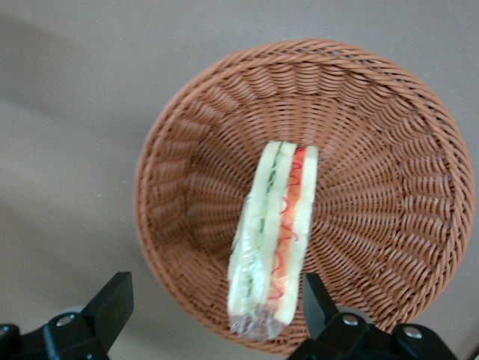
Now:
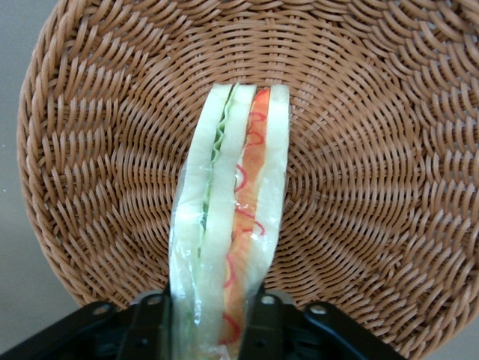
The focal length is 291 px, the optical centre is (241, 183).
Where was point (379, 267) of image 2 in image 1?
[369, 270]
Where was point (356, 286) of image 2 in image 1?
[352, 283]
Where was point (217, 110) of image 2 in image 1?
[271, 159]
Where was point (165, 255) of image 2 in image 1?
[215, 251]
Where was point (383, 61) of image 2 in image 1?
[380, 132]
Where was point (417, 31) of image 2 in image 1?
[401, 122]
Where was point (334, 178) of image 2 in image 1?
[342, 207]
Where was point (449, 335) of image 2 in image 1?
[411, 317]
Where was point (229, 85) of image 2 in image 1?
[279, 142]
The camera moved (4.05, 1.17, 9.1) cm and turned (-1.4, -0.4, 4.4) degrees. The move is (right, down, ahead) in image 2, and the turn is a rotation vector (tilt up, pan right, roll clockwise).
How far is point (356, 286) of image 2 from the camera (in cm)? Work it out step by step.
In image 1: (352, 283)
Lens distortion: small
Corrected for the turn = (352, 283) rotated by (1.4, 0.4, -4.4) degrees = (361, 267)
Parallax in y = 267 - 286 = -19 px
Pixels from centre = 267 - 183 = 84 px
Depth = (focal length · move down - pixels from centre · move ahead) / parallax = (291 · 1.17 - 84 · 9.1) / (-19) = (340.47 - 764.4) / (-19) = -423.93 / (-19) = 22.3 cm
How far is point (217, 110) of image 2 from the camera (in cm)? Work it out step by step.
In image 1: (271, 159)
Lens distortion: small
Corrected for the turn = (271, 159) rotated by (1.4, 0.4, -4.4) degrees = (271, 149)
Parallax in x = 271 - 217 = 54 px
Pixels from centre = 271 - 241 = 30 px
Depth = (focal length · move right - pixels from centre · move ahead) / parallax = (291 · 4.05 - 30 · 9.1) / 54 = (1178.55 - 273) / 54 = 905.55 / 54 = 16.8 cm
